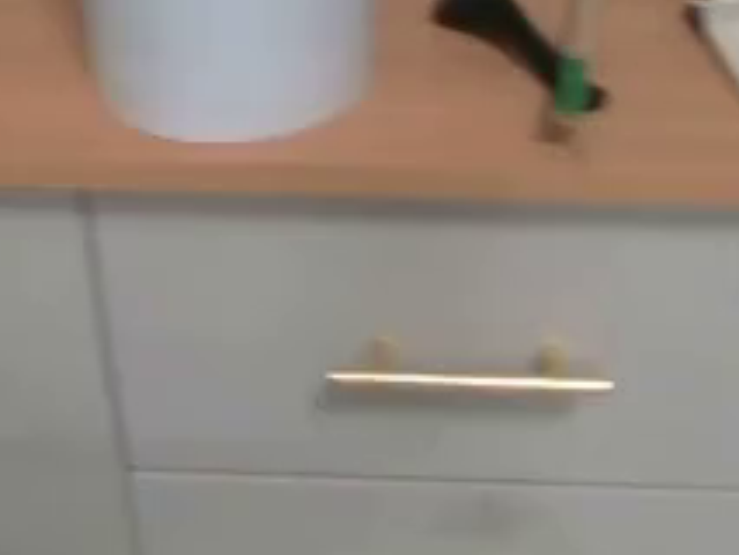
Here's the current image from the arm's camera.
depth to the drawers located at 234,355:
59.8 centimeters
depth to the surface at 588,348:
59.8 centimeters
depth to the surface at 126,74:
50.1 centimeters
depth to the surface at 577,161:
52.1 centimeters
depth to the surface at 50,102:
54.1 centimeters
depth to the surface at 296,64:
50.6 centimeters
